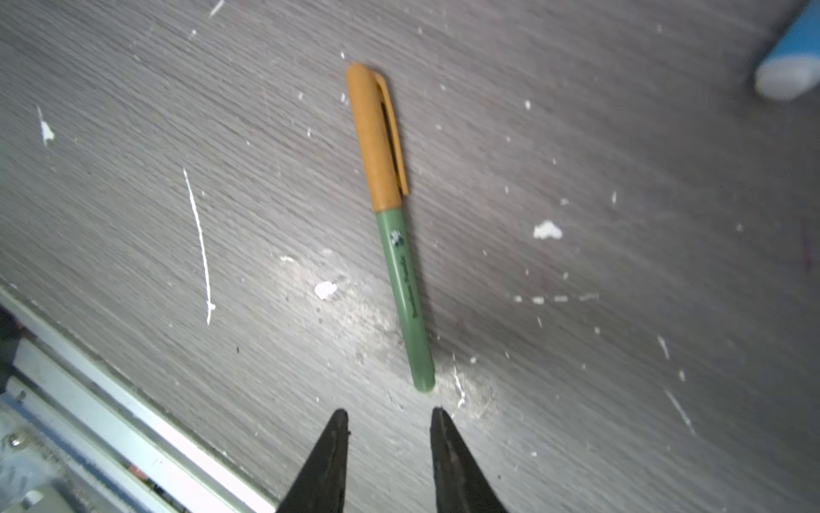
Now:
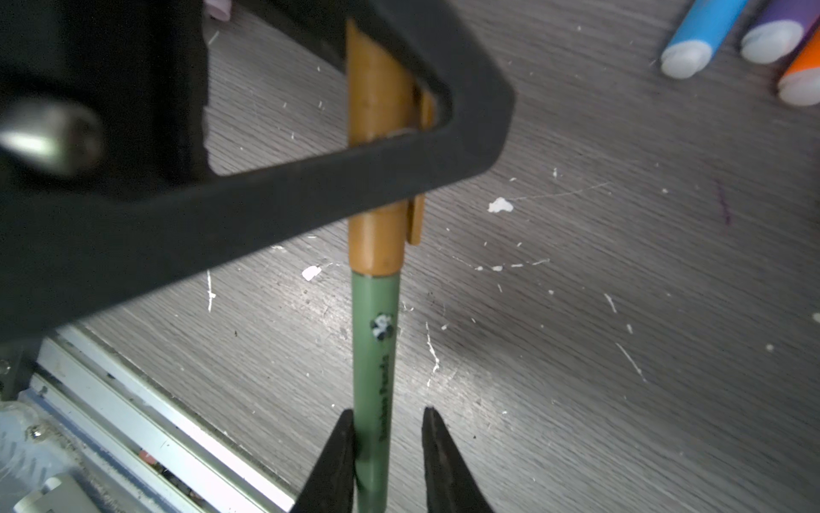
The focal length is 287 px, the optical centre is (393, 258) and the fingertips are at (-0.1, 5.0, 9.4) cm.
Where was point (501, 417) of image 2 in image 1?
[530, 459]
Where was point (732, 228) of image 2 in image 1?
[812, 275]
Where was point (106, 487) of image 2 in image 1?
[92, 502]
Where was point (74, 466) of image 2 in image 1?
[57, 478]
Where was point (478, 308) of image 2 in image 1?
[513, 342]
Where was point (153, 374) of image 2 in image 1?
[145, 386]
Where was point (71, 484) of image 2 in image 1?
[54, 496]
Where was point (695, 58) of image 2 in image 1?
[802, 77]
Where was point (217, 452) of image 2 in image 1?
[214, 472]
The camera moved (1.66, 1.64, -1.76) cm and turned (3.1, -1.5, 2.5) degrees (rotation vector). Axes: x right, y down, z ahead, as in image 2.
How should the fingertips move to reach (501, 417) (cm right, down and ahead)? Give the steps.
Match in image 1: (530, 459)
Lens distortion: small
Without the rotation = (530, 459) rotated by (-3.1, 1.5, -2.5) degrees = (555, 479)
Parallax in y = 479 - 417 = 62 px
Pixels from centre = 479 - 258 = 221 px
Depth = (focal length * move down - pixels from centre * move ahead) / parallax = (287 * 1.64 - 221 * (-1.76)) / 62 = (470.68 - (-388.96)) / 62 = 859.64 / 62 = 13.9 cm
Right of the camera ≈ 5.3 cm
Down from the camera ≈ 7.2 cm
From the fingertips = (right, down, depth) - fingertips = (5.3, 7.2, 13.9) - (-0.1, 5.0, 9.4) = (5.4, 2.2, 4.5) cm
Is that point where the fingertips would close? no
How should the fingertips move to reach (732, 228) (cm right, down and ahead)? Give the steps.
Match in image 1: (812, 275)
Lens distortion: small
Without the rotation = (812, 275) rotated by (-3.1, 1.5, -2.5) degrees = (839, 272)
Parallax in x = 839 - 732 = 107 px
Pixels from centre = 839 - 393 = 446 px
Depth = (focal length * move right - pixels from centre * move ahead) / parallax = (287 * 1.66 - 446 * (-1.76)) / 107 = (476.42 - (-784.96)) / 107 = 1261.38 / 107 = 11.8 cm
Right of the camera = (x - centre x) * depth / focal length = (732 - 393) * 11.8 / 287 = 13.9 cm
Down from the camera = (y - centre y) * depth / focal length = (228 - 258) * 11.8 / 287 = -1.2 cm
From the fingertips = (right, down, depth) - fingertips = (13.9, -1.2, 11.8) - (-0.1, 5.0, 9.4) = (14.0, -6.2, 2.4) cm
Is that point where the fingertips would close? no
